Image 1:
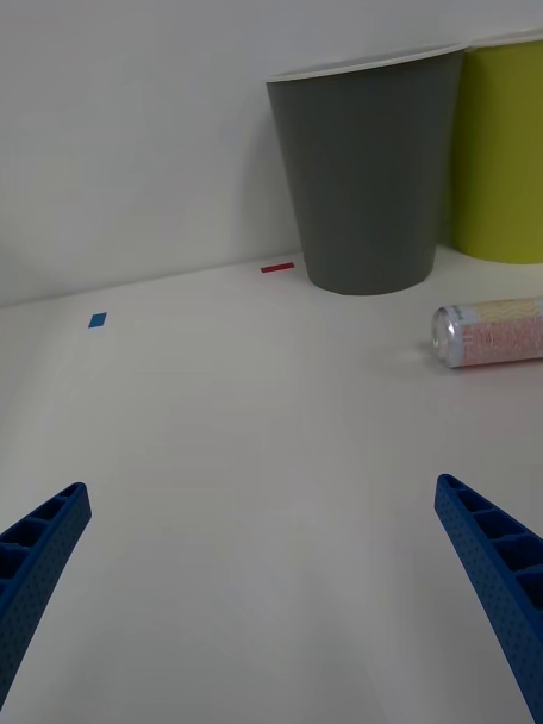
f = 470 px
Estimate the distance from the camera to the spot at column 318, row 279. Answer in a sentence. Relative to the camera, the spot at column 318, row 279 sits at a depth of 57.0 centimetres.
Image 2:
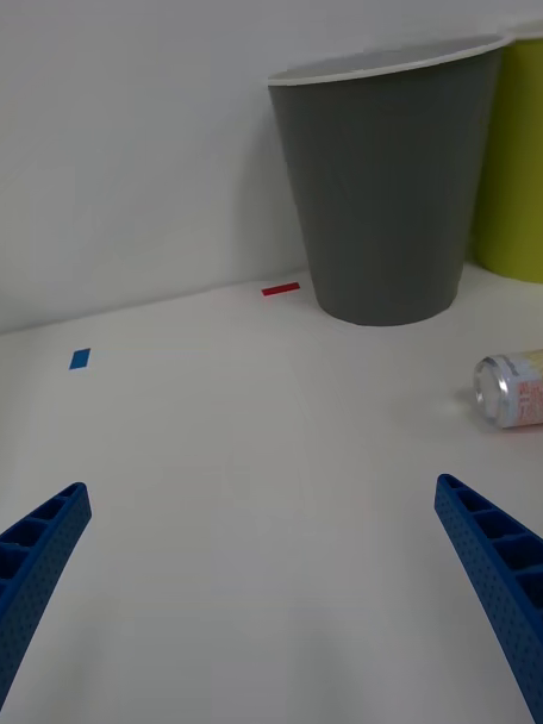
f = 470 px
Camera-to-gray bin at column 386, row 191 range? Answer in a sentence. The depth of the gray bin at column 386, row 191 is 38.6 centimetres.
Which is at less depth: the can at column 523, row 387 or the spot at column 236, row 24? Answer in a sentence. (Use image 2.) For the can at column 523, row 387 versus the spot at column 236, row 24, closer to the camera is the can at column 523, row 387.
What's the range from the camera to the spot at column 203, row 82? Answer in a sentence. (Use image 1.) The distance between the lens and the spot at column 203, row 82 is 54.8 centimetres.
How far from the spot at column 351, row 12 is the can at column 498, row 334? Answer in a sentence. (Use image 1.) The distance from the can at column 498, row 334 to the spot at column 351, row 12 is 42.2 centimetres.
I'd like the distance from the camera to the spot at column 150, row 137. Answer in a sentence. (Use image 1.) The distance between the lens and the spot at column 150, row 137 is 57.1 centimetres.
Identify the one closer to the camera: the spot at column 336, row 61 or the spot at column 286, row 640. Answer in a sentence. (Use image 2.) From the camera's viewpoint, the closer of the spot at column 336, row 61 and the spot at column 286, row 640 is the spot at column 286, row 640.
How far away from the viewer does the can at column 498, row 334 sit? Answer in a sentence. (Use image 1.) The can at column 498, row 334 is at a depth of 37.7 centimetres.
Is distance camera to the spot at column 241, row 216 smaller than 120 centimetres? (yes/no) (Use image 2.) yes
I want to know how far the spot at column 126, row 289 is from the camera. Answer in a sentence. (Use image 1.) The spot at column 126, row 289 is at a depth of 65.2 centimetres.
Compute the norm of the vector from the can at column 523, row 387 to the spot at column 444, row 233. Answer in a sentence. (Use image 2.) Between the can at column 523, row 387 and the spot at column 444, row 233, the distance is 17.1 centimetres.
